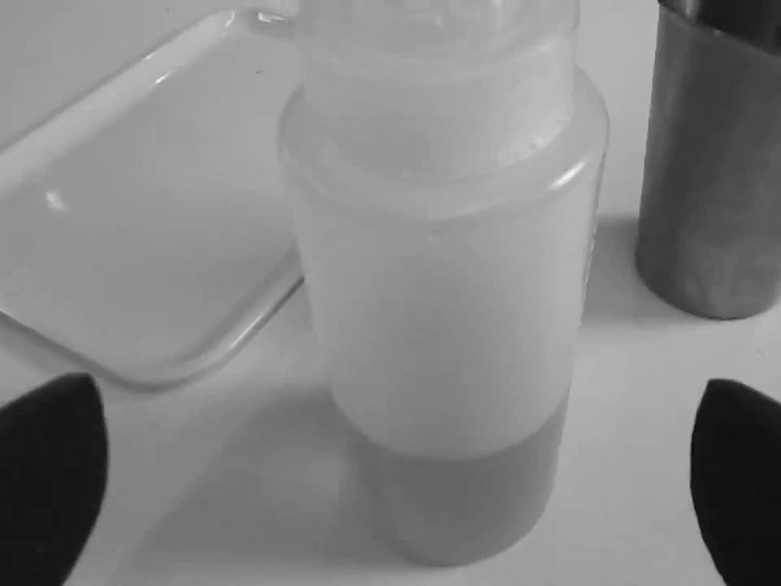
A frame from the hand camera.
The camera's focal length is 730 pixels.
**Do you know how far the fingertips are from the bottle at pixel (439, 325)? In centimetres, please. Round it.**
4 centimeters

